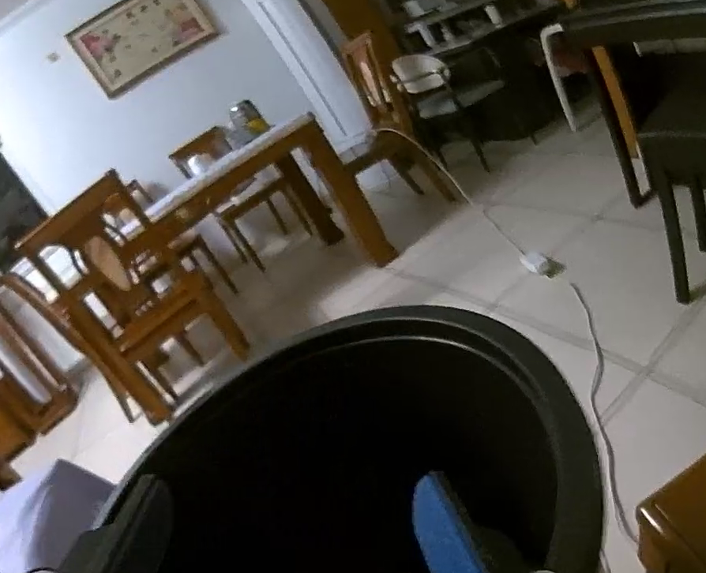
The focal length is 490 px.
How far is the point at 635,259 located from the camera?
1503 mm

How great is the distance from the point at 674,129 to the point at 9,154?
3.988m

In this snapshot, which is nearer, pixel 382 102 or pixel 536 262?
pixel 536 262

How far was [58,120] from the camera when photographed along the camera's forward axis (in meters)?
3.137

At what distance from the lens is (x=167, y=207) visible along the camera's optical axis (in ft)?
6.598

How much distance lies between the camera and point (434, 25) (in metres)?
3.722

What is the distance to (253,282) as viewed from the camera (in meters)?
3.257

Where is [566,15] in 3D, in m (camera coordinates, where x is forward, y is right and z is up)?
(1.454, 0.790, 1.003)

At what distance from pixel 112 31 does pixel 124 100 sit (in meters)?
0.625

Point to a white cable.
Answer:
(590,331)

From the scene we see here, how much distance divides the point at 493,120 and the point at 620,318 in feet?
6.897

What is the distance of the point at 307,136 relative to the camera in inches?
85.76

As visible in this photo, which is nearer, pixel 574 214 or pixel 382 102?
pixel 574 214

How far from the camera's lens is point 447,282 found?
1.981 m

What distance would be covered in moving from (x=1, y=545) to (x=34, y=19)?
4.108 metres

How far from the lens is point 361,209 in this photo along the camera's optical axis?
2.360 meters

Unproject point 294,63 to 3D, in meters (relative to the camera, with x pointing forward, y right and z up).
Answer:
(3.491, -0.395, 1.737)

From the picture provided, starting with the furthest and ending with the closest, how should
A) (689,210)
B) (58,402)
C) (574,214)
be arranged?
1. (58,402)
2. (574,214)
3. (689,210)
